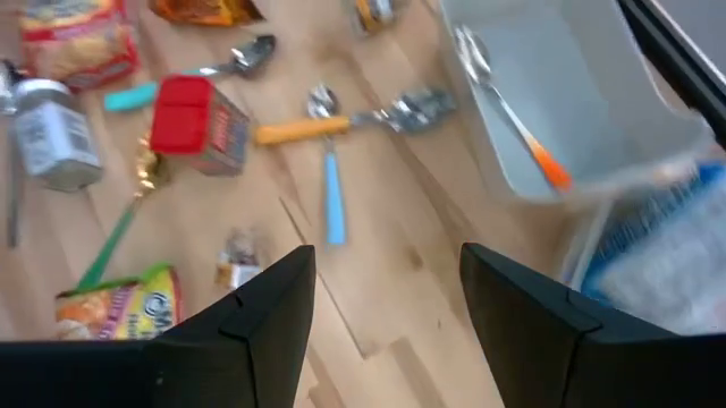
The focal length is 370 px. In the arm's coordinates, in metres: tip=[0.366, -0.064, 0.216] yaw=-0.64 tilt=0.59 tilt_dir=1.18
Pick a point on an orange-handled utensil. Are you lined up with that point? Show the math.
Orange-handled utensil: at (548, 163)
Where the gripper would land: (415, 275)
Gap right in the image ≈ 0.118 m
Gap up in the image ≈ 0.096 m
Image right, in the arm's axes = (cos(yaw), sin(yaw)) = (cos(-0.64), sin(-0.64)) = (0.802, -0.597)
Image up, in the arm's axes = (-sin(yaw), cos(yaw)) = (0.597, 0.802)
Move = gap right × image right + gap up × image up = 0.118 × (0.802, -0.597) + 0.096 × (0.597, 0.802) = (0.152, 0.007) m
New position = tip + move = (0.366, -0.064) + (0.152, 0.007) = (0.518, -0.057) m
Length of the move = √(0.152² + 0.007²) = 0.152 m
Lined up (within 0.02 m)? 0.152 ≥ 0.02, so no
